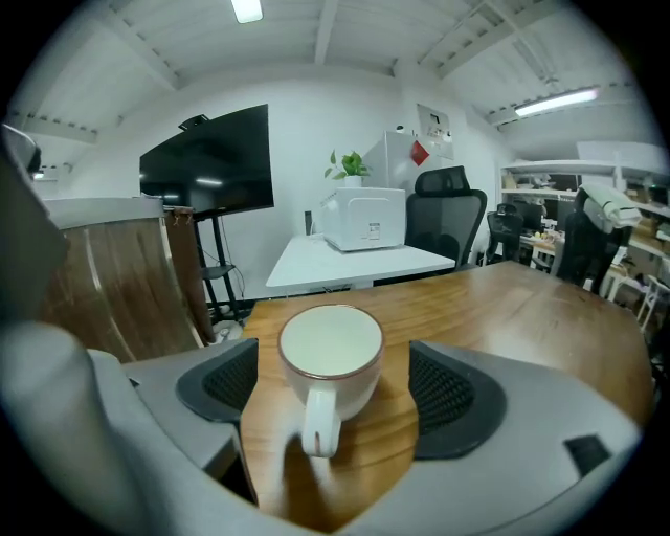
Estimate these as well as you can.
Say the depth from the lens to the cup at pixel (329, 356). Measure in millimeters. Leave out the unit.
86
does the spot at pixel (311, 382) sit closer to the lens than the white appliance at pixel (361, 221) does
Yes
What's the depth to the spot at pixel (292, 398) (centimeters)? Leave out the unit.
13.7
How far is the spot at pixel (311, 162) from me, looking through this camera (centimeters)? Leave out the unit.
133.2
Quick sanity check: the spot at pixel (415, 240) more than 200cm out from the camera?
No
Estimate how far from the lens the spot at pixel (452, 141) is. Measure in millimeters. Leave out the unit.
1246
